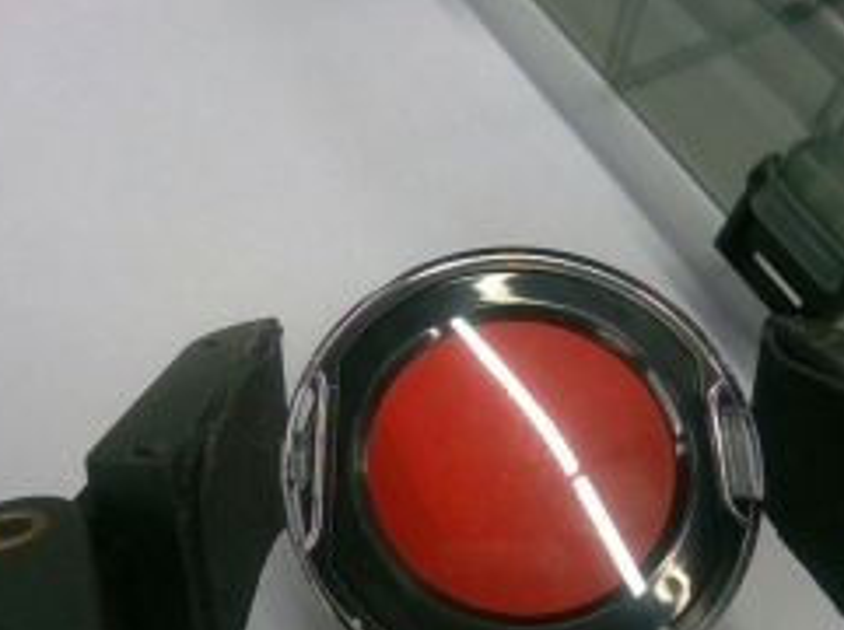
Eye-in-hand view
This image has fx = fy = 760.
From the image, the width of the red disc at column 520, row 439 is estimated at 35 millimeters.
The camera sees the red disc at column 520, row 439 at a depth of 89 millimeters.
